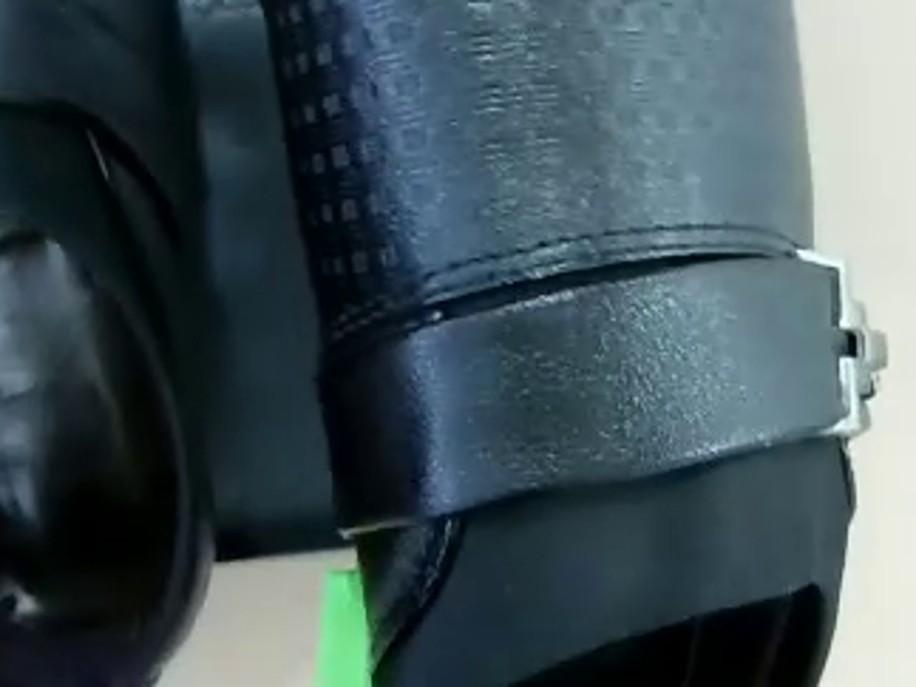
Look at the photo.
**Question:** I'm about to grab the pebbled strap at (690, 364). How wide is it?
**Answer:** ~1.9 centimeters

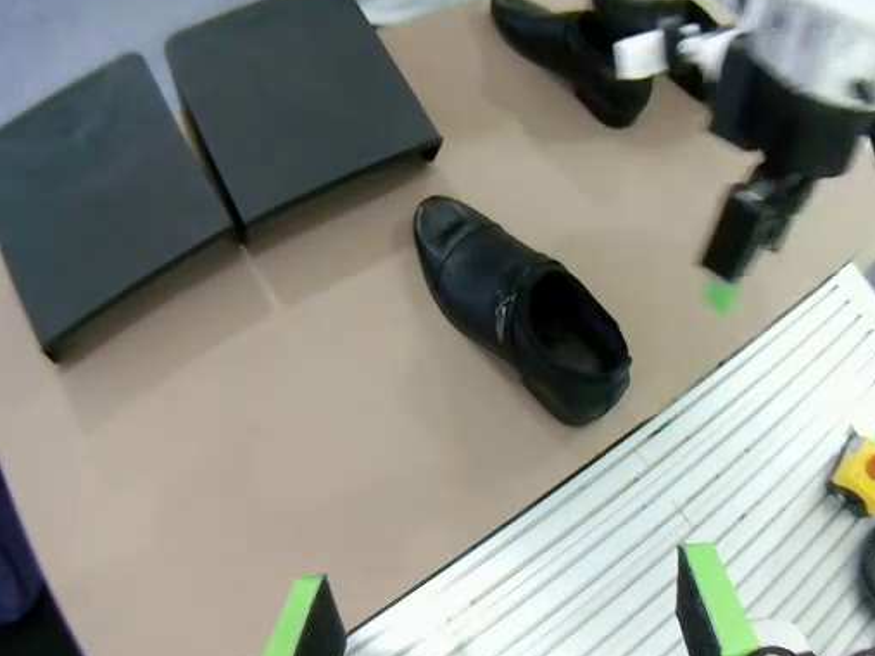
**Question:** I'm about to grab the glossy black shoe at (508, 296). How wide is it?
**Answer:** ~9.9 centimeters

